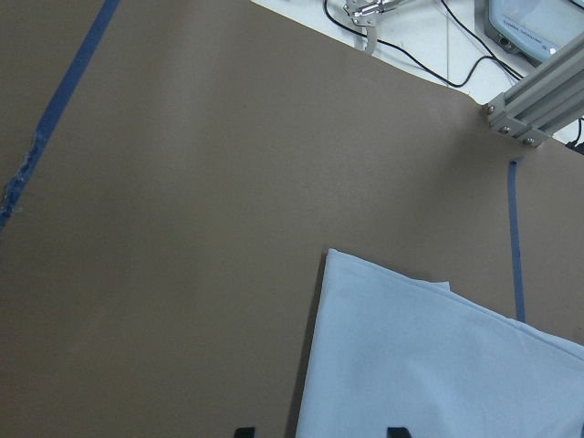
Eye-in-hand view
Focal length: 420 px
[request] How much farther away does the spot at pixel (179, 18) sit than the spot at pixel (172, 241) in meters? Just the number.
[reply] 0.067
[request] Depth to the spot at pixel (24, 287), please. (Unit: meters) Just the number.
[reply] 0.239
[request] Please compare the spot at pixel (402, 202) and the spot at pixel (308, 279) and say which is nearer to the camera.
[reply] spot at pixel (308, 279)
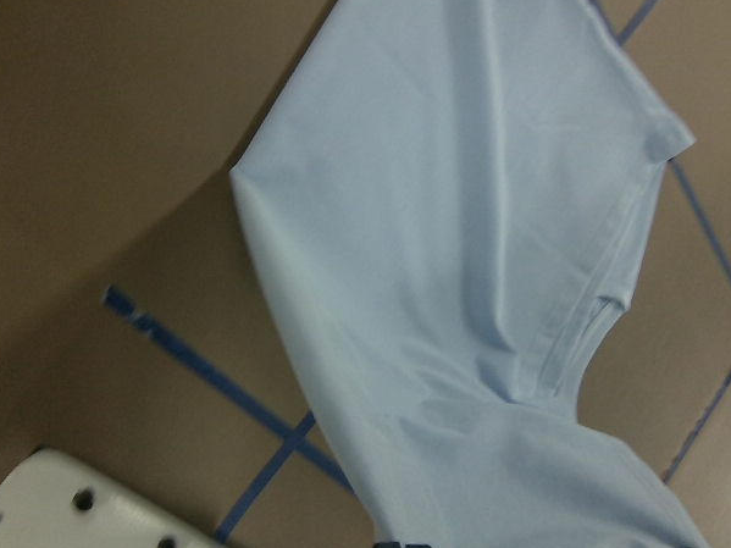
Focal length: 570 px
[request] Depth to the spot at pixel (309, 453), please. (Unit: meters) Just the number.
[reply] 0.393
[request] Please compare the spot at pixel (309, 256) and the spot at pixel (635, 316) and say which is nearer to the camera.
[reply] spot at pixel (309, 256)
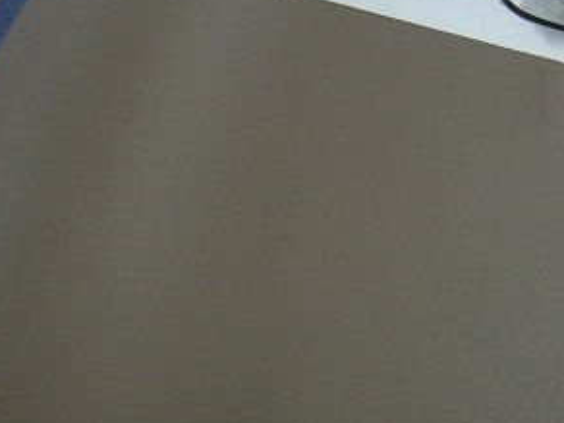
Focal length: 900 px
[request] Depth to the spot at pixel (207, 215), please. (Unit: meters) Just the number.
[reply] 0.290
